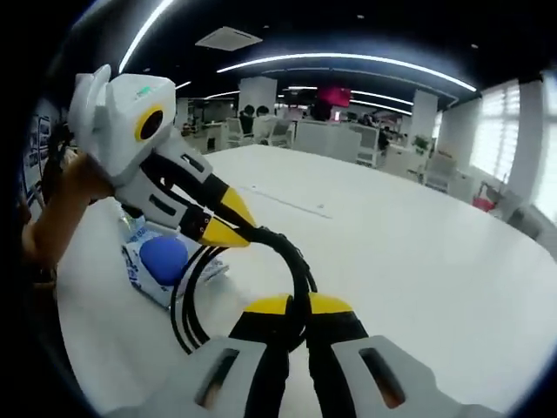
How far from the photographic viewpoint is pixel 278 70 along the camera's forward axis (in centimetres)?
407.5

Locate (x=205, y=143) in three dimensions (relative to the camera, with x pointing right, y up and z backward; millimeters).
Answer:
(-2440, 1846, -4296)

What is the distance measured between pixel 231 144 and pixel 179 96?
113.41 inches

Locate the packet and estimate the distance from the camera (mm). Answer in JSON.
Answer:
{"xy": [146, 283], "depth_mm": 179}

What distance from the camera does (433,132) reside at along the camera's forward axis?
157.77 inches

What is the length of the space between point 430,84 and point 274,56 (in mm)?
3965

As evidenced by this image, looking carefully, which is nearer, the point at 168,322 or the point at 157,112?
the point at 157,112

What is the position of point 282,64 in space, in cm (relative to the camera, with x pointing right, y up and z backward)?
(-37.4, 383.1, -365.3)

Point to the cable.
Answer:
[301, 266]

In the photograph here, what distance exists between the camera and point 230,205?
0.165 metres

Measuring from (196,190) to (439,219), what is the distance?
2.011 feet

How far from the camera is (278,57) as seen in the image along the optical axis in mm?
3062

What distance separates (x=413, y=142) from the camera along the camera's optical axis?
2736 mm

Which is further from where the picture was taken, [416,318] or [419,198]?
[419,198]

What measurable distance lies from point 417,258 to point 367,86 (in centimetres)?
548.9

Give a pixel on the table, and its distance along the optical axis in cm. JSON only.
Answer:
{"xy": [418, 252], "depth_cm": 31.2}

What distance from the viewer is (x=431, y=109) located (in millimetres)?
3763

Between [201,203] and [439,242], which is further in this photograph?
[439,242]

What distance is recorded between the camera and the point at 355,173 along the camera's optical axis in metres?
0.739

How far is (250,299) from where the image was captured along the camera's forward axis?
20.9cm
